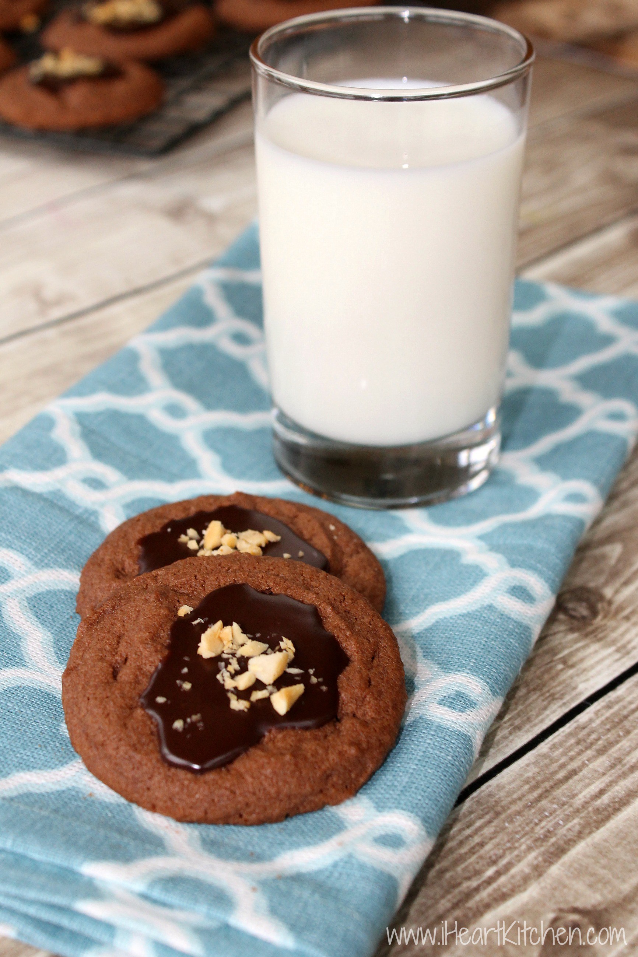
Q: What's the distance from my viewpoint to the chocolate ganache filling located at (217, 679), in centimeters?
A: 27 cm from the camera.
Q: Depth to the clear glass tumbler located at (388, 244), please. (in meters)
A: Roughly 0.31 m.
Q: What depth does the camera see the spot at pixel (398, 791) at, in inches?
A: I'd say 11 in.
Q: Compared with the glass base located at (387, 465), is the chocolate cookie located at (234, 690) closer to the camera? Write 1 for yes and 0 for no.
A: 1
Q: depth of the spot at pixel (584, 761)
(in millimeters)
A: Estimated at 286 mm.
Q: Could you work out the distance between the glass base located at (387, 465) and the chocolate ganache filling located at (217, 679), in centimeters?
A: Roughly 9 cm in a straight line.
